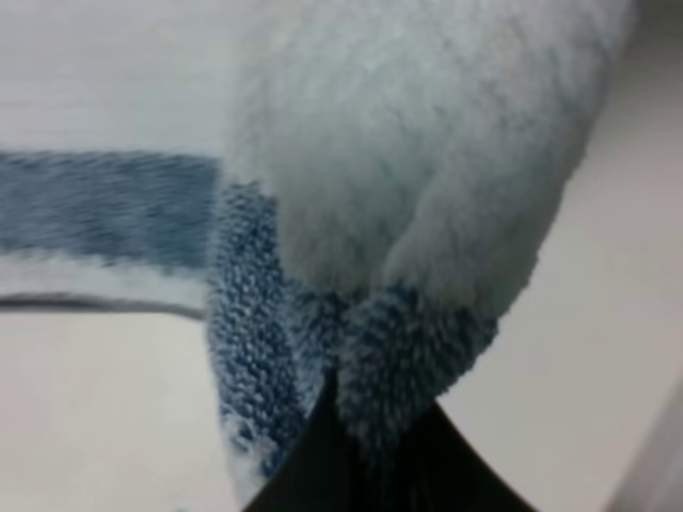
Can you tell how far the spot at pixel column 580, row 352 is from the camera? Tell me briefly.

The spot at pixel column 580, row 352 sits about 25.0 cm away.

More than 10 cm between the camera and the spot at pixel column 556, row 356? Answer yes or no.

Yes

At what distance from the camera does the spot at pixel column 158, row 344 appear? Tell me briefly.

I'd estimate 27.3 cm.

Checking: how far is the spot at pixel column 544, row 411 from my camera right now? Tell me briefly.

Depth: 25.9 cm.

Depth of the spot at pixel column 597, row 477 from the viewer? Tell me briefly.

The depth is 26.3 cm.

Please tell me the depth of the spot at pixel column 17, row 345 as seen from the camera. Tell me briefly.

Looks like 28.6 cm.

